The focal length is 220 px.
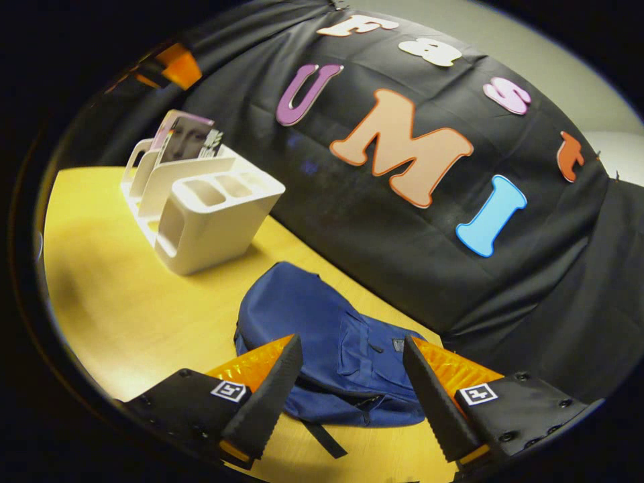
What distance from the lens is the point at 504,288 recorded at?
0.550 m

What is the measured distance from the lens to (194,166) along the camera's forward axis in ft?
1.174

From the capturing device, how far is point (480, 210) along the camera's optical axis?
0.544 m

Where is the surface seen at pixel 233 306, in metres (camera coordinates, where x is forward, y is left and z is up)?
(0.342, 0.162, -0.126)

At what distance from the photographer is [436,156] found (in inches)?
21.06

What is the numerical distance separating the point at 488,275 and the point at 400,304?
0.345 m

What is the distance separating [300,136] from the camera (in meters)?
0.646

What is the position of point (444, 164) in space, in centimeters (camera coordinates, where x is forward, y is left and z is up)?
(53.6, -36.0, 27.3)

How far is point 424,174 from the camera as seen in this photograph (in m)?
0.571

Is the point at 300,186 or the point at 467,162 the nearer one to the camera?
the point at 467,162

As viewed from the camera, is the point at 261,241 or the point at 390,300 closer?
the point at 261,241

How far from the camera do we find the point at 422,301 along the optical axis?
66.2 centimetres

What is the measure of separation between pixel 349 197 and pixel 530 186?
648mm

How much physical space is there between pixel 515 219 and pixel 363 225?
1.767 ft

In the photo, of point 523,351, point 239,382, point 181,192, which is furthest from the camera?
point 523,351

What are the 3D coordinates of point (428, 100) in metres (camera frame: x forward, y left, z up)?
(0.480, -0.309, 0.519)

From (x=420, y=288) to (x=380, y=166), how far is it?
1.567 feet

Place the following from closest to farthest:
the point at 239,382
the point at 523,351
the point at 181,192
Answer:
the point at 239,382, the point at 181,192, the point at 523,351

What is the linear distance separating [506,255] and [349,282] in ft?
1.872

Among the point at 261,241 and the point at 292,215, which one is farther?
the point at 292,215

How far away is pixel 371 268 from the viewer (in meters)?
0.698

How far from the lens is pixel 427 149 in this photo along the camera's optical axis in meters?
0.536

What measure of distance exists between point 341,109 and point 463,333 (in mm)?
1021
